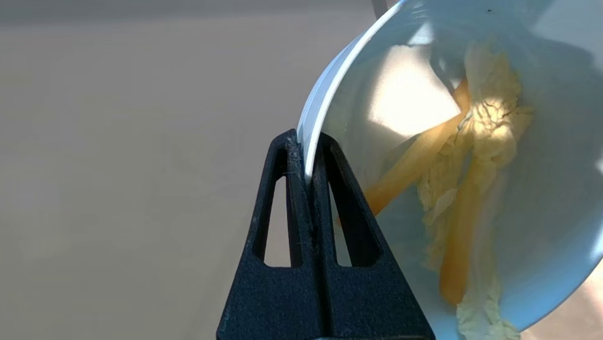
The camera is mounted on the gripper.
(1) Tell me the distance between the camera and the dish at (570, 153). Give it in centimetres. Format: JSON
Solution: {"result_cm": 17.3}
(2) Need depth of the spot at pixel (602, 170) from the camera. Give it in centimetres. Format: JSON
Solution: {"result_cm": 16.9}
(3) nearer the camera? the spot at pixel (284, 82) or the spot at pixel (473, 210)
Format: JSON
Solution: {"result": "spot at pixel (473, 210)"}
